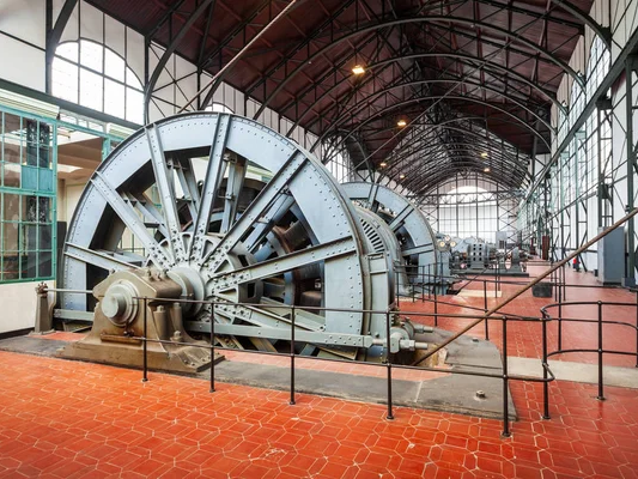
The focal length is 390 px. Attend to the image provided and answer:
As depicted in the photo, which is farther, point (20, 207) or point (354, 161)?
point (354, 161)

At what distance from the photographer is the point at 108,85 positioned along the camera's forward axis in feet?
37.6

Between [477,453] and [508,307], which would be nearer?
[477,453]

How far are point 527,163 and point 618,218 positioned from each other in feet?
84.8

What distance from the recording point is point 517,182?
43.4 m

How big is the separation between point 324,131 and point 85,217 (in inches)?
739

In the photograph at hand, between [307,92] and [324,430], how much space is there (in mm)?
19023

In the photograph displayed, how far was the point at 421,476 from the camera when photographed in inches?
93.3

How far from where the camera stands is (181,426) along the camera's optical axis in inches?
122

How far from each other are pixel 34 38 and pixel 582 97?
19.8 meters

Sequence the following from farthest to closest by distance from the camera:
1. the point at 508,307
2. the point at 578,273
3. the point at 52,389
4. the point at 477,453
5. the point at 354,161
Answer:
the point at 354,161, the point at 578,273, the point at 508,307, the point at 52,389, the point at 477,453

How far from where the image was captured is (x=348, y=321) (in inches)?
187

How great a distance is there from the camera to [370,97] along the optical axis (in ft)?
74.6

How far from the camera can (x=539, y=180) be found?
2885 centimetres

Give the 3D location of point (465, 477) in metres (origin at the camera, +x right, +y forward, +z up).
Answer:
(0.88, 2.34, -1.44)

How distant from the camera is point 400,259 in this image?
11183 mm

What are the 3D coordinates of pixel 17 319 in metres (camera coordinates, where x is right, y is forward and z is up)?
(-4.83, 6.39, -1.27)

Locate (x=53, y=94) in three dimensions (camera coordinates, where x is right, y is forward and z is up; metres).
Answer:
(-6.60, 9.88, 3.62)

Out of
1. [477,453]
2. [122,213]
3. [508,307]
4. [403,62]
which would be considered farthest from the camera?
[403,62]

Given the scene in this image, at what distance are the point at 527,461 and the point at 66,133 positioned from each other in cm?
974

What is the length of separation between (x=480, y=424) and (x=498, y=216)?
5135 cm

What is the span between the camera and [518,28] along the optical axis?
16.3 m

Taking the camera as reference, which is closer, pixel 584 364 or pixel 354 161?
pixel 584 364
